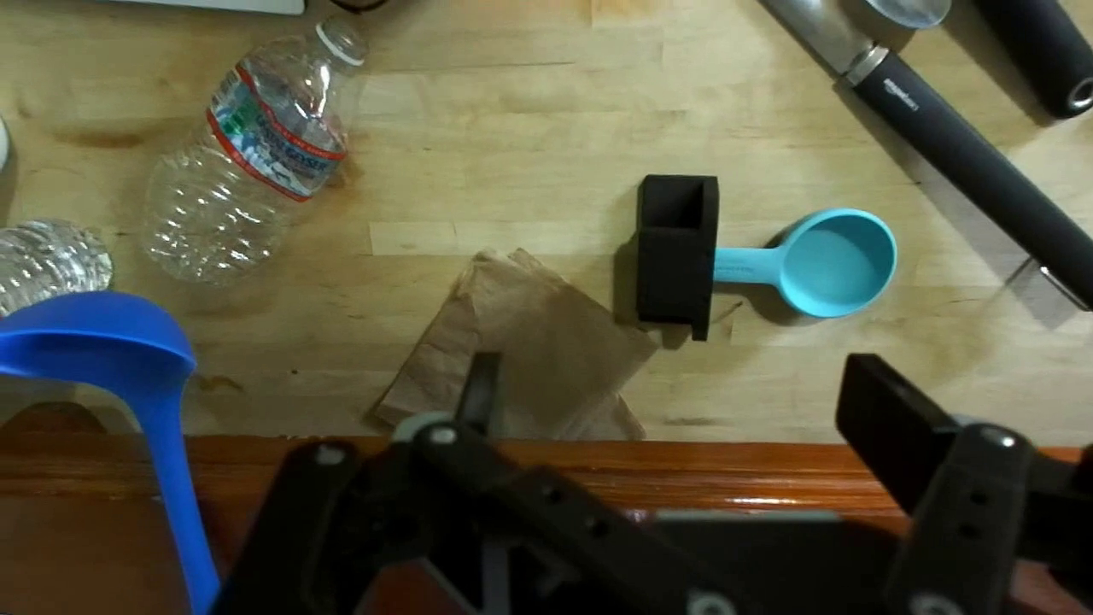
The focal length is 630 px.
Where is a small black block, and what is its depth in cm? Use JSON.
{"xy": [677, 257], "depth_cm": 37.4}
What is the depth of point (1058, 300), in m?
0.411
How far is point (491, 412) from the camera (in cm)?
12.9
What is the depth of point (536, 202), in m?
0.402
